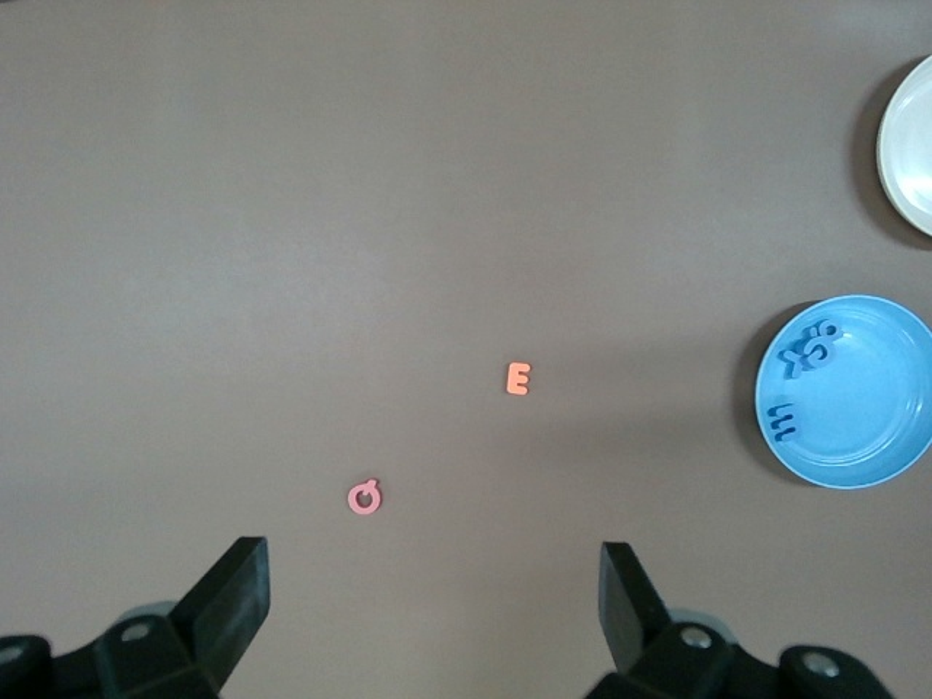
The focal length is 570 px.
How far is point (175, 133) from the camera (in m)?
0.558
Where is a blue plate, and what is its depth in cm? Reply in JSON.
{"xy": [842, 399], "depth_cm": 58.4}
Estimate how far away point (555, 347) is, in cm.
58.2
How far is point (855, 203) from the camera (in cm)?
57.6
